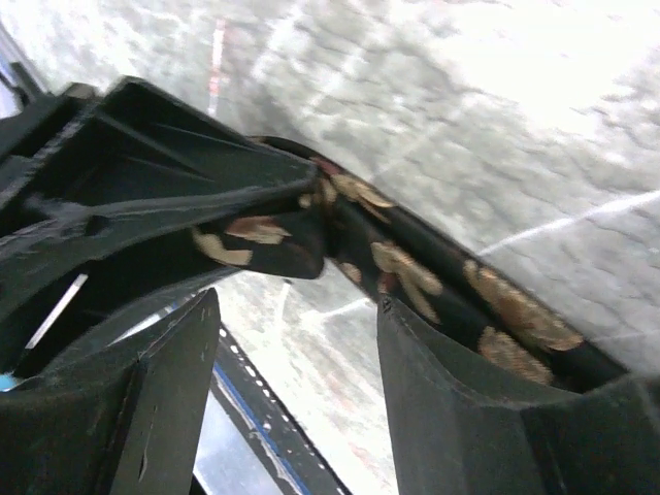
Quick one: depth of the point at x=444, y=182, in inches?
5.5

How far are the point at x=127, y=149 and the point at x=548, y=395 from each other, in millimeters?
150

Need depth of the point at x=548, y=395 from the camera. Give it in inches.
2.6

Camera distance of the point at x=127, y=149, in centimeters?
15.8

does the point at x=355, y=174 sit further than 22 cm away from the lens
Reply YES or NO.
NO

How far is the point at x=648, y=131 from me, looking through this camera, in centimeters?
9.7

